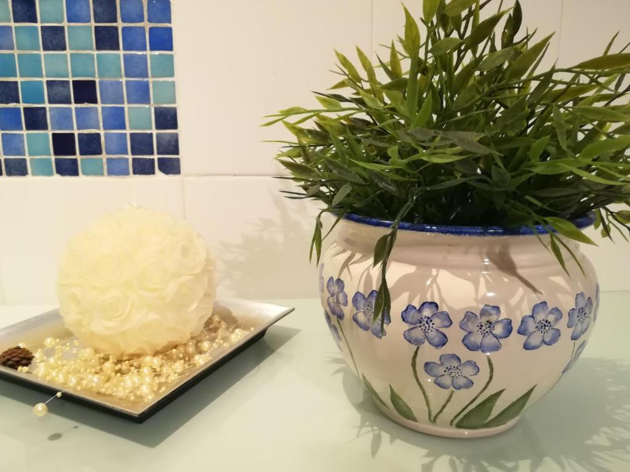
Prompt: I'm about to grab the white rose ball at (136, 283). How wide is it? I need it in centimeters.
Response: 13.3 centimeters

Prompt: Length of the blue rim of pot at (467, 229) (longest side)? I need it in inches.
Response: 6.5 inches

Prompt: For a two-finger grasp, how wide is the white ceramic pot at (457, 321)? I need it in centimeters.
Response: 18.6 centimeters

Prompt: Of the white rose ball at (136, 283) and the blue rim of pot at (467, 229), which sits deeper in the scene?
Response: The white rose ball

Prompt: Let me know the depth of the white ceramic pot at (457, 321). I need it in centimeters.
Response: 39.1 centimeters

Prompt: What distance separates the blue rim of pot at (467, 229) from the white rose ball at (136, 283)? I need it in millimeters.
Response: 291 millimeters

